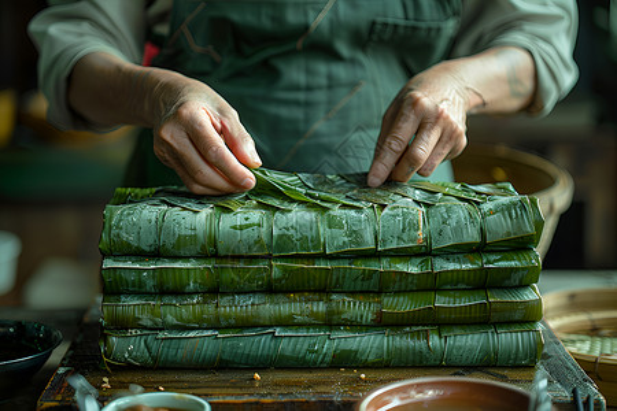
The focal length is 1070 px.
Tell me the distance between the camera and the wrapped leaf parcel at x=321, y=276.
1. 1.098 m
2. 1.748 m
1
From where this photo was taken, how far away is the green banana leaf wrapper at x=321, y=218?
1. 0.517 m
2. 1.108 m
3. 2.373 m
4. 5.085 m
2
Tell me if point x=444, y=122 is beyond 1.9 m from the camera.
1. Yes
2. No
2
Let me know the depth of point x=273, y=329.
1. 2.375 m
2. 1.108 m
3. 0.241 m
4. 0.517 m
2
